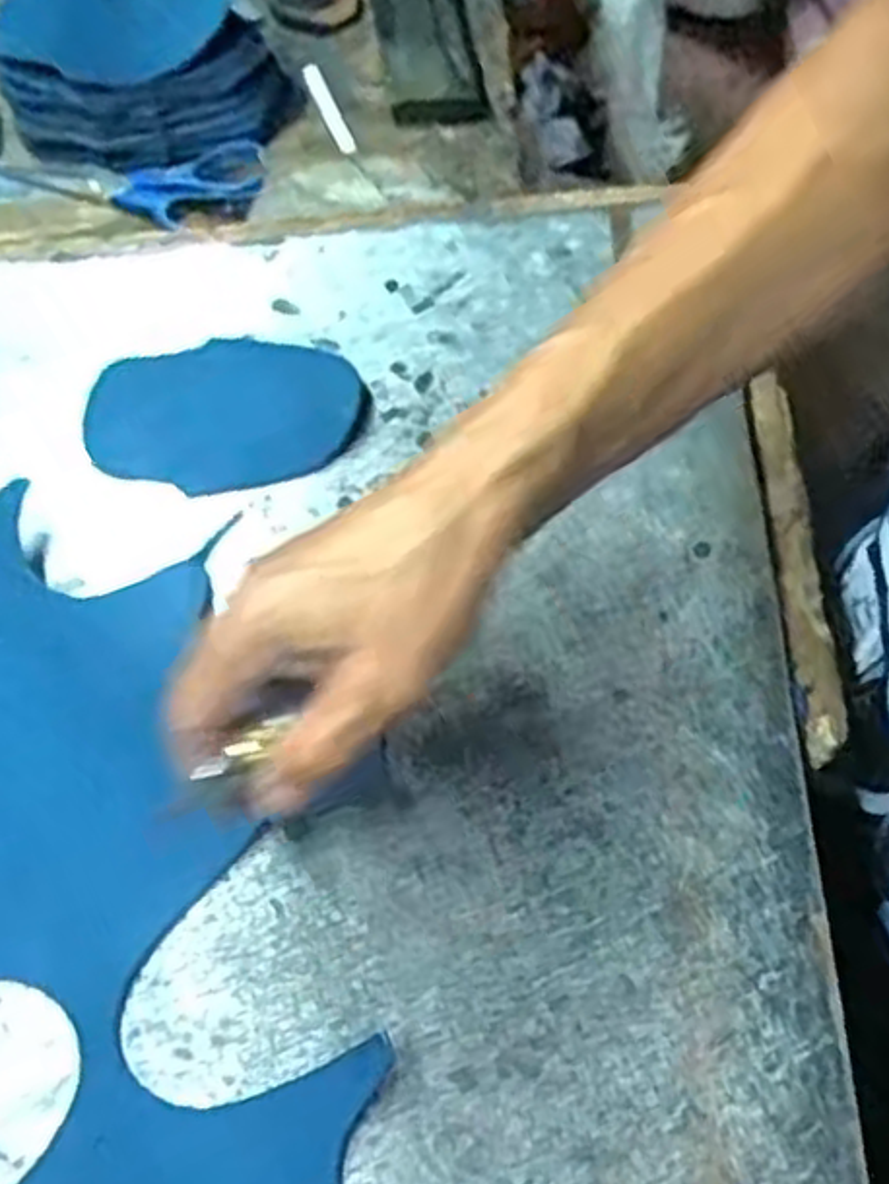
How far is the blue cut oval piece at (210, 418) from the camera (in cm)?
55.8
